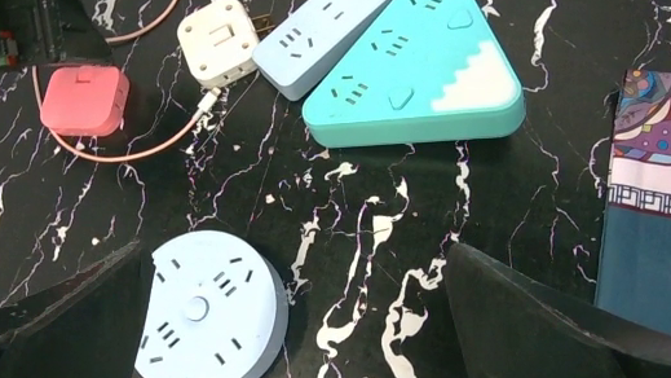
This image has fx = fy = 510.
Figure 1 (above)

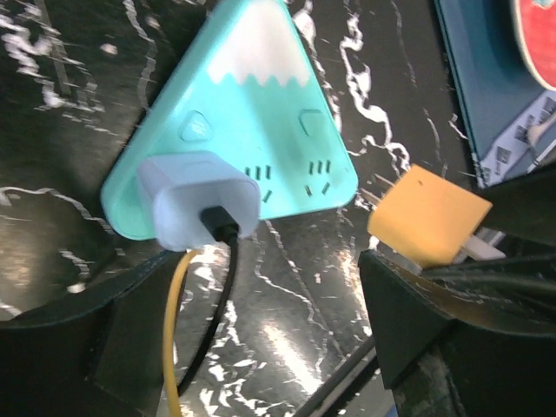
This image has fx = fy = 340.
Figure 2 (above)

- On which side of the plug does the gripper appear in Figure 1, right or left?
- Right.
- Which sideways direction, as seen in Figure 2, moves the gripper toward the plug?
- Left.
